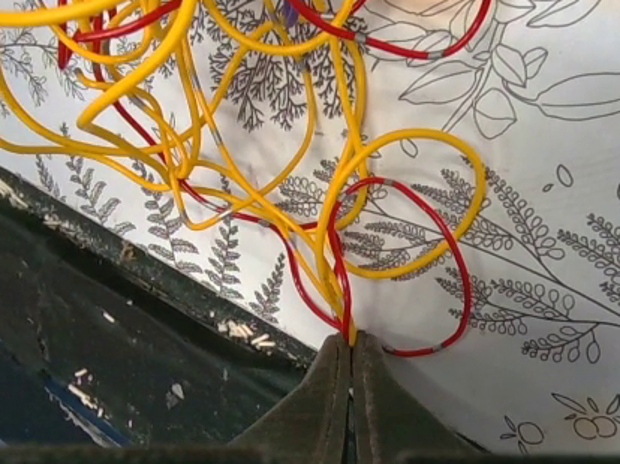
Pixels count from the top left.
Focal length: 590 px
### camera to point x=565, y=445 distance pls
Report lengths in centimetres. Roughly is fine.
12 centimetres

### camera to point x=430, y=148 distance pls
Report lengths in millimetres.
129 millimetres

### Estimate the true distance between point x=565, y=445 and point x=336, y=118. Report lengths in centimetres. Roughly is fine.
9 centimetres

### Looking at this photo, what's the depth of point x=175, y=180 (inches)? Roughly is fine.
7 inches

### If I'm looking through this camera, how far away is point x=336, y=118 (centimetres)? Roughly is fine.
14 centimetres

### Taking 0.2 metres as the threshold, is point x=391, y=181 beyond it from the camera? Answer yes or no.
no

